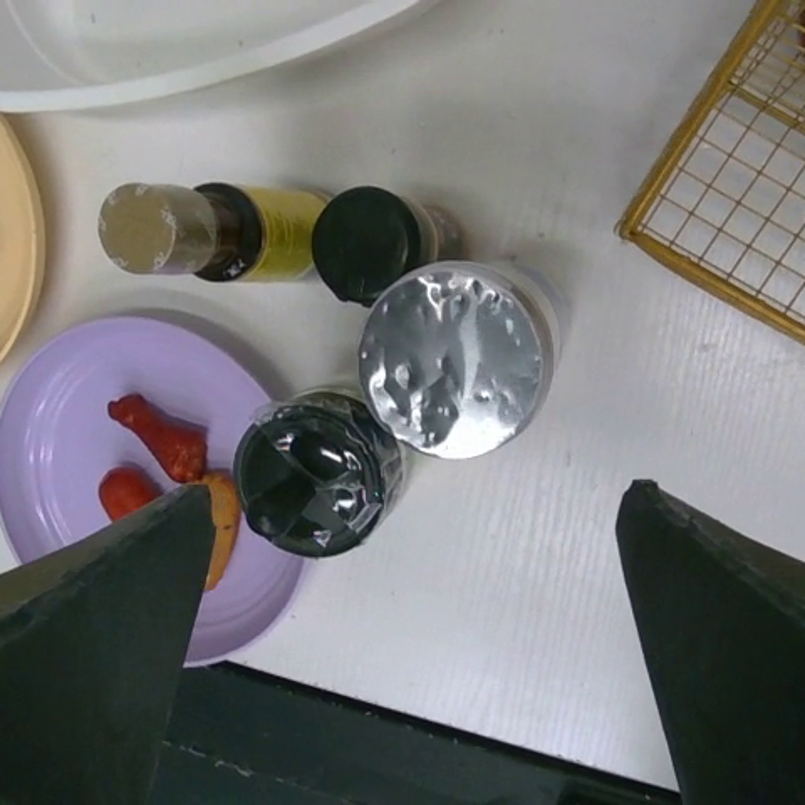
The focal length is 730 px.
gripper aperture needed for the silver-lid jar?
a: 5.7 inches
b: 3.6 inches
c: 2.3 inches
d: 9.1 inches
Answer: c: 2.3 inches
Tell me the width of the black-lid shaker in the real world.
a: 1.5 inches
b: 2.4 inches
c: 0.5 inches
d: 0.9 inches
Answer: b: 2.4 inches
need distance the silver-lid jar at (453, 358) to the black-lid shaker at (314, 473)
a: 2.0 inches
b: 1.2 inches
c: 5.7 inches
d: 3.4 inches
Answer: d: 3.4 inches
